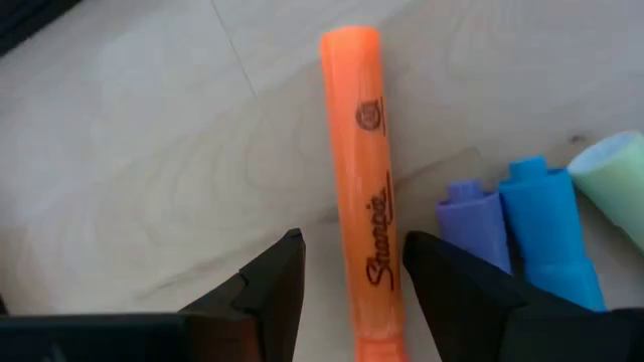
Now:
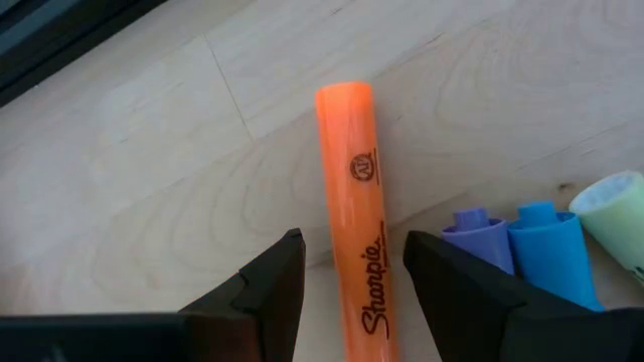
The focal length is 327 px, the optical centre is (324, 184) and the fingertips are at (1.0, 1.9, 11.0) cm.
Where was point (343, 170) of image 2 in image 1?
[349, 118]
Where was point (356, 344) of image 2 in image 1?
[360, 296]
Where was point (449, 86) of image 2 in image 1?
[460, 33]
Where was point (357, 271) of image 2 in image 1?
[362, 223]
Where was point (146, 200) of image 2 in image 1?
[145, 160]
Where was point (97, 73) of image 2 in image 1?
[92, 25]
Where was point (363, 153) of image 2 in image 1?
[370, 101]
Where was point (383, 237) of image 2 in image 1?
[389, 190]
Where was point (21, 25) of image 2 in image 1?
out of view
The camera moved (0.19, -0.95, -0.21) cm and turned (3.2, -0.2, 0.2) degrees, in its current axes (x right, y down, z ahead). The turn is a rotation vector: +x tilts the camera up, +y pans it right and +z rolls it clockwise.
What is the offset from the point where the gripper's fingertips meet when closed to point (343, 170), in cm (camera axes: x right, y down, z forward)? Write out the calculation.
In image 1: (349, 118)
Lens distortion: small
With the camera's turn undone = (349, 118) rotated by (-3.2, 0.2, -0.2) degrees = (350, 137)
Shift in y = 137 - 170 = -33 px
Pixels from centre = 137 - 184 = -47 px
Depth = (focal length × move down - pixels from centre × move ahead) / shift = (327 × (-0.95) - (-47) × (-0.21)) / (-33) = (-310.65 - 9.87) / (-33) = -320.52 / (-33) = 9.7 cm
Right of the camera = (x - centre x) × depth / focal length = (343 - 324) × 9.7 / 327 = 0.6 cm
Down from the camera = (y - centre y) × depth / focal length = (170 - 184) × 9.7 / 327 = -0.4 cm
From the fingertips = (right, down, depth) - fingertips = (0.6, -0.4, 9.7) - (1.0, 1.9, 11.0) = (-0.4, -2.3, -1.3) cm
Between the fingers? no
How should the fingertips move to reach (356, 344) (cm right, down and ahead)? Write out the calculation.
In image 1: (360, 296)
Lens distortion: small
With the camera's turn undone = (360, 296) rotated by (-3.2, 0.2, -0.2) degrees = (362, 317)
Shift in y = 317 - 344 = -27 px
Pixels from centre = 317 - 184 = 133 px
Depth = (focal length × move down - pixels from centre × move ahead) / shift = (327 × (-0.95) - 133 × (-0.21)) / (-27) = (-310.65 - (-27.93)) / (-27) = -282.72 / (-27) = 10.5 cm
Right of the camera = (x - centre x) × depth / focal length = (356 - 324) × 10.5 / 327 = 1.0 cm
Down from the camera = (y - centre y) × depth / focal length = (344 - 184) × 10.5 / 327 = 5.1 cm
From the fingertips = (right, down, depth) - fingertips = (1.0, 5.1, 10.5) - (1.0, 1.9, 11.0) = (0.0, 3.2, -0.5) cm
Between the fingers? no
